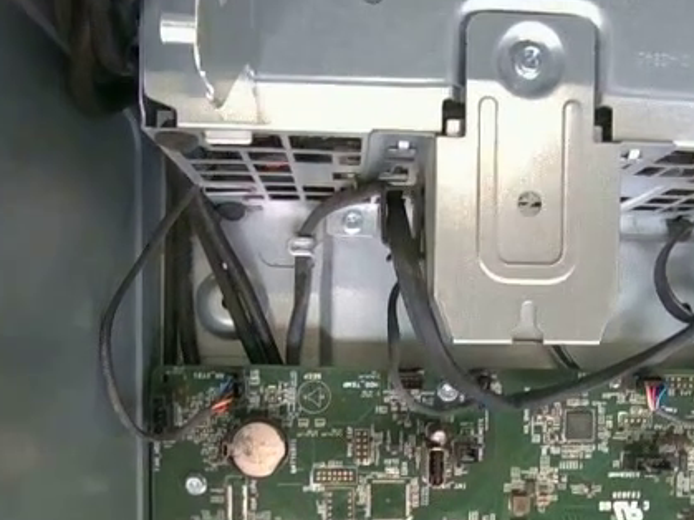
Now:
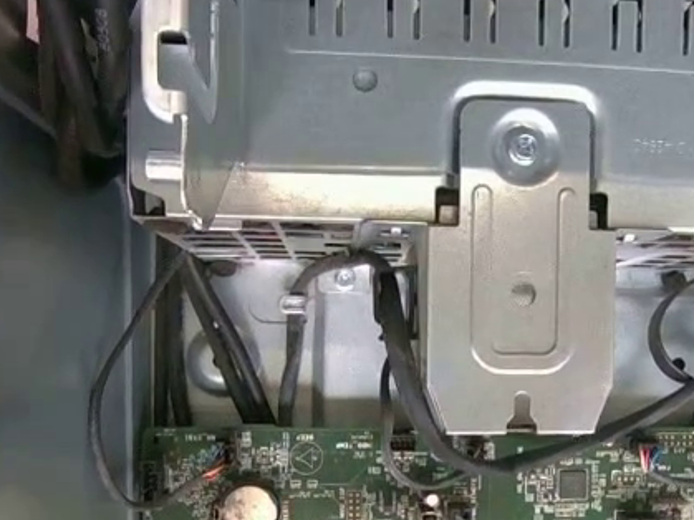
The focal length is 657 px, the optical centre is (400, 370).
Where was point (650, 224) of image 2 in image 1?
[655, 137]
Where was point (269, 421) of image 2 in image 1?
[277, 362]
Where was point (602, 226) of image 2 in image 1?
[607, 139]
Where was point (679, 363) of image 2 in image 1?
[685, 305]
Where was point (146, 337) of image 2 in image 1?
[156, 273]
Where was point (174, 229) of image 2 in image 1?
[185, 144]
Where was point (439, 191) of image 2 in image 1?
[446, 103]
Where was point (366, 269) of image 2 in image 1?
[373, 206]
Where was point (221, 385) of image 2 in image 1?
[229, 327]
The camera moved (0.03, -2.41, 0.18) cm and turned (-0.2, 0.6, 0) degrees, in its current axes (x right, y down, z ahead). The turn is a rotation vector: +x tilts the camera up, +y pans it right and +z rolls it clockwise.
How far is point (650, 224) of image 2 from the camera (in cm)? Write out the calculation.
Same point in image 1: (655, 137)
Lens distortion: small
Without the rotation = (655, 137) rotated by (0.2, -0.6, 0) degrees = (647, 135)
Shift in y = 135 − 224 = -89 px
Pixels from centre = 135 − 370 = -235 px
Depth = (focal length × move down − pixels from centre × move ahead) ÷ shift = (657 × (-2.41) − (-235) × 0.18) ÷ (-89) = (-1583.37 − (-42.3)) ÷ (-89) = -1541.07 ÷ (-89) = 17.3 cm
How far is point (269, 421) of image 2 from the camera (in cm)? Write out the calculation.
Same point in image 1: (277, 362)
Lens distortion: small
Without the rotation = (277, 362) rotated by (0.2, -0.6, 0) degrees = (270, 360)
Shift in y = 360 − 421 = -61 px
Pixels from centre = 360 − 370 = -10 px
Depth = (focal length × move down − pixels from centre × move ahead) ÷ shift = (657 × (-2.41) − (-10) × 0.18) ÷ (-61) = (-1583.37 − (-1.8)) ÷ (-61) = -1581.57 ÷ (-61) = 25.9 cm
